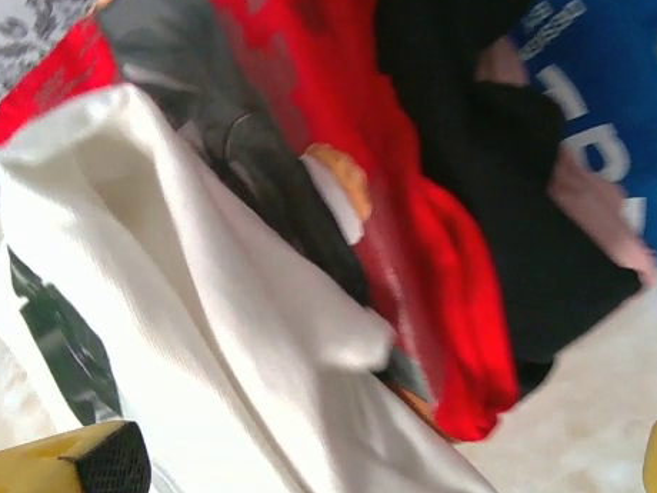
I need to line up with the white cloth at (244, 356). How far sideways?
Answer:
3.7cm to the left
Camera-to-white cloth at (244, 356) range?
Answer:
13.7cm
